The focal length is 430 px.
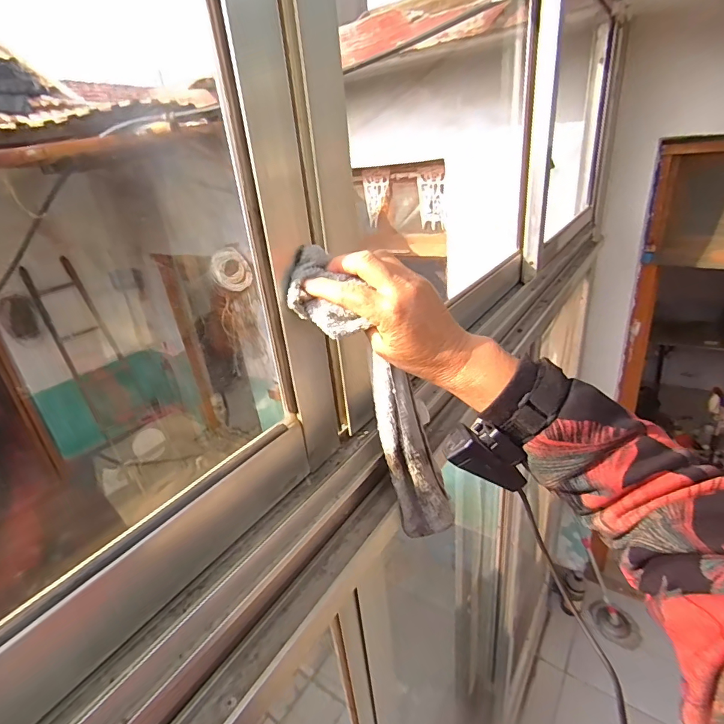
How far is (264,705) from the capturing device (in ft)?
6.25

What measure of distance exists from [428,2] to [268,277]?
6.435ft

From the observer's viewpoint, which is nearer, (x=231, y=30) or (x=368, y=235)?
(x=231, y=30)

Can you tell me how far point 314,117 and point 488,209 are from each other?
4.899 feet

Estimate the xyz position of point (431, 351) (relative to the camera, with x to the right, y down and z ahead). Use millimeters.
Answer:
(56, -8, 346)

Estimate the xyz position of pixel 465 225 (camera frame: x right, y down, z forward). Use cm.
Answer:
(43.8, -57.7, 182.0)

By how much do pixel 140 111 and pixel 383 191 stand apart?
107.0 cm

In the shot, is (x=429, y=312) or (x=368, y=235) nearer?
(x=429, y=312)

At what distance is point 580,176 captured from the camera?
4.496 ft

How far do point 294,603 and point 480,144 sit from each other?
165.5cm

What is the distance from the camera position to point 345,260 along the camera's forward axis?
0.36 meters

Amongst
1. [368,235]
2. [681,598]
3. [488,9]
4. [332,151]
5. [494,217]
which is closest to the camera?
[681,598]

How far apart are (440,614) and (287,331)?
216.6 centimetres

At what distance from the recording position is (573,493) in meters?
0.35

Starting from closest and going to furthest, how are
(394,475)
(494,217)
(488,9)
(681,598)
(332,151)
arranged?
(681,598), (332,151), (394,475), (488,9), (494,217)

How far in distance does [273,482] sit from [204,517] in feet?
0.22

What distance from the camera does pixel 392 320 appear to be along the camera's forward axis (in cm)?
33.6

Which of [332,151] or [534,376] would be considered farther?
[332,151]

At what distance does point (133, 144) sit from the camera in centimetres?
160.9

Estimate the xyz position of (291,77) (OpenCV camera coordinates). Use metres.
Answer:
(-0.059, -0.237, 0.360)

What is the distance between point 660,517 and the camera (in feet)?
0.97

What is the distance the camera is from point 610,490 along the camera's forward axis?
319 mm

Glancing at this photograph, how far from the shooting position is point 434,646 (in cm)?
201.4
